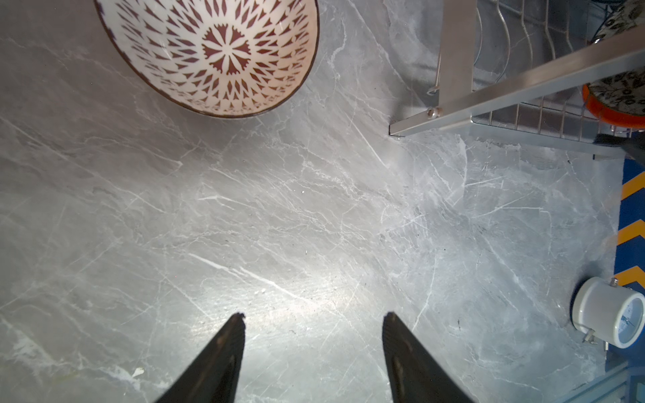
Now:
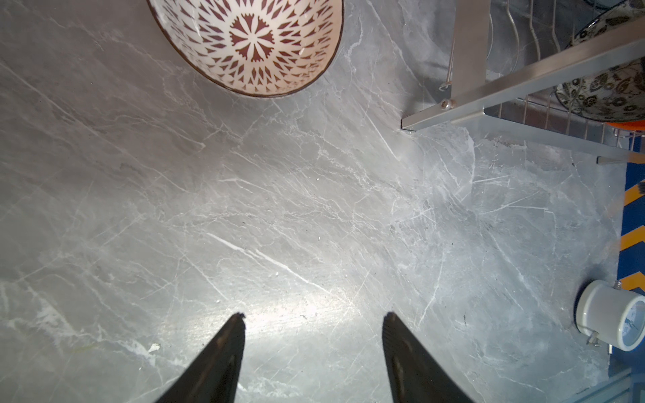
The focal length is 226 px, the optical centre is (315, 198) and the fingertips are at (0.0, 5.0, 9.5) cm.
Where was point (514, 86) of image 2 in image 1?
[503, 95]
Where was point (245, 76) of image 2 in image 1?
[220, 91]
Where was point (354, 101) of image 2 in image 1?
[339, 109]
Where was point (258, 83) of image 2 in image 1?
[234, 98]
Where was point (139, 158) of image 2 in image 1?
[113, 180]
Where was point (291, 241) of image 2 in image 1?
[277, 256]
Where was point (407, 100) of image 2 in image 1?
[395, 105]
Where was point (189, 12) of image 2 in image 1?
[156, 26]
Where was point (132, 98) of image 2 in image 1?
[102, 119]
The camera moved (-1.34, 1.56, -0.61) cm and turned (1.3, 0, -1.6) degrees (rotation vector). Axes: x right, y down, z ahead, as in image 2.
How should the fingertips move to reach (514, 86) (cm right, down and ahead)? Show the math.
In image 1: (503, 95)
Lens distortion: small
Without the rotation = (503, 95) rotated by (-1.3, 0, 1.6) degrees = (504, 106)
Parallax in y = 106 - 86 = 20 px
Pixels from centre = 106 - 198 = -92 px
Depth = (focal length * move down - pixels from centre * move ahead) / parallax = (226 * 1.56 - (-92) * (-0.61)) / 20 = (352.56 - 56.12) / 20 = 296.44 / 20 = 14.8 cm
Right of the camera: about 13.1 cm
Down from the camera: about -6.9 cm
From the fingertips = (right, down, depth) - fingertips = (13.1, -6.9, 14.8) - (0.0, 5.0, 9.5) = (13.1, -11.9, 5.3) cm
Between the fingers? no
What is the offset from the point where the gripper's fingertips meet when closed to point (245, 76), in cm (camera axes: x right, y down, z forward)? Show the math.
In image 1: (220, 91)
Lens distortion: small
Without the rotation = (220, 91) rotated by (-1.3, 0, 1.6) degrees = (224, 95)
Parallax in x = 224 - 245 = -21 px
Pixels from centre = 224 - 315 = -91 px
Depth = (focal length * move right - pixels from centre * move ahead) / parallax = (226 * (-1.34) - (-91) * (-0.61)) / (-21) = (-302.84 - 55.51) / (-21) = -358.35 / (-21) = 17.1 cm
Right of the camera: about -5.3 cm
Down from the camera: about -8.6 cm
From the fingertips = (right, down, depth) - fingertips = (-5.3, -8.6, 17.1) - (0.0, 5.0, 9.5) = (-5.3, -13.6, 7.6) cm
Between the fingers? no
